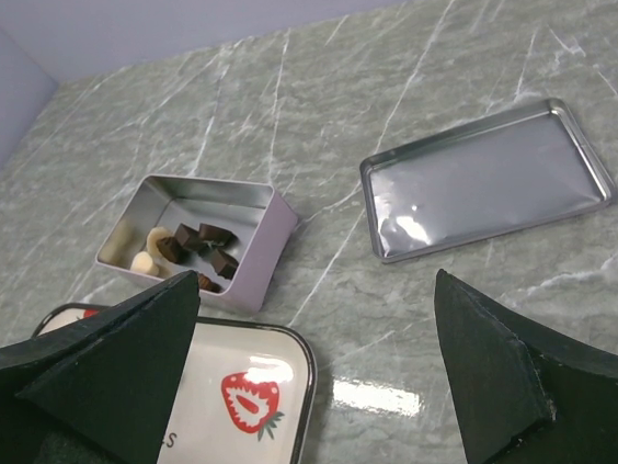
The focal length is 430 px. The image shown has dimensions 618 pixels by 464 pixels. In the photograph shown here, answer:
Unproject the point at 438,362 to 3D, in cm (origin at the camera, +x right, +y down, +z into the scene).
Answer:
(9.5, 9.6, 31.1)

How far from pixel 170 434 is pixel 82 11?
27.46 inches

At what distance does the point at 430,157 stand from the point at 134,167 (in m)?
0.415

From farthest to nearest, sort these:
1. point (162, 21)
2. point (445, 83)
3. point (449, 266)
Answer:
point (162, 21) → point (445, 83) → point (449, 266)

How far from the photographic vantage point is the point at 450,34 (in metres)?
0.485

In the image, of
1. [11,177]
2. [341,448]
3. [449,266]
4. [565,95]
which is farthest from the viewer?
[11,177]

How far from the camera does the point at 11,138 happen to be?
32.54 inches

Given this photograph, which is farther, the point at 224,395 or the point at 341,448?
the point at 224,395

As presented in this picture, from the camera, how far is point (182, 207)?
20.41 inches

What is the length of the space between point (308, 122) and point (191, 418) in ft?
1.098

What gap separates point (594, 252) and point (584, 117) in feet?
0.436

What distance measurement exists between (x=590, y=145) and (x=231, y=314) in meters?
0.349

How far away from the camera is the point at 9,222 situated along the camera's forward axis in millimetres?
679

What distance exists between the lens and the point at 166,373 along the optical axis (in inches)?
4.84

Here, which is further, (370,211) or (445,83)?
(445,83)

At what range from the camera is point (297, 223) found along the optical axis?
43.6cm

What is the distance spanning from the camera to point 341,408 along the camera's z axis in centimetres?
32.5

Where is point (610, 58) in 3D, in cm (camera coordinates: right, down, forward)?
(28.0, -16.1, 38.1)

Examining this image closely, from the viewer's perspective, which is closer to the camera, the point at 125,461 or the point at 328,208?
the point at 125,461

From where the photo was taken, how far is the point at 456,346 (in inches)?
4.71

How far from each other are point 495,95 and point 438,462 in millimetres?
332

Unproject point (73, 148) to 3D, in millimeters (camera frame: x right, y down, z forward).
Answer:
(-383, -136, 716)

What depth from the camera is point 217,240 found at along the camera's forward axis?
0.449 m
